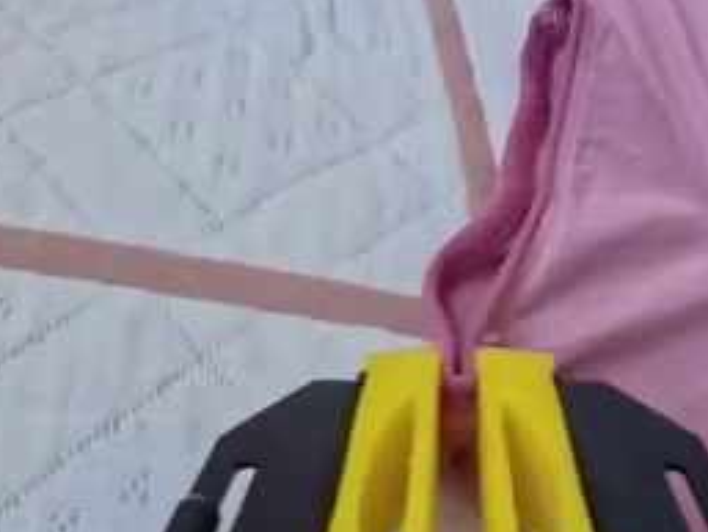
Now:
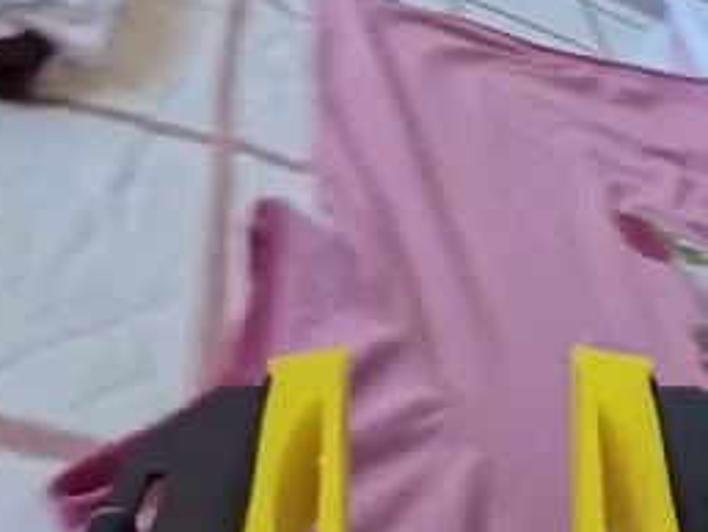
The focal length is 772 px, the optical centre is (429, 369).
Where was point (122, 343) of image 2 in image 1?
[386, 175]
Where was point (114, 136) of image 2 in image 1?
out of view
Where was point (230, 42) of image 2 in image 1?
out of view
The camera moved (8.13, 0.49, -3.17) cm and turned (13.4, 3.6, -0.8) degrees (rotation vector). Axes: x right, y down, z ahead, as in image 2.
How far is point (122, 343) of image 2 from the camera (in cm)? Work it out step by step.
Match in image 1: (386, 175)
Lens distortion: too large to triangulate
Depth: about 26.0 cm
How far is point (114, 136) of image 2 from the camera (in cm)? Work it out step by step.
Match in image 1: out of view, so can't triangulate
Depth: about 33.9 cm
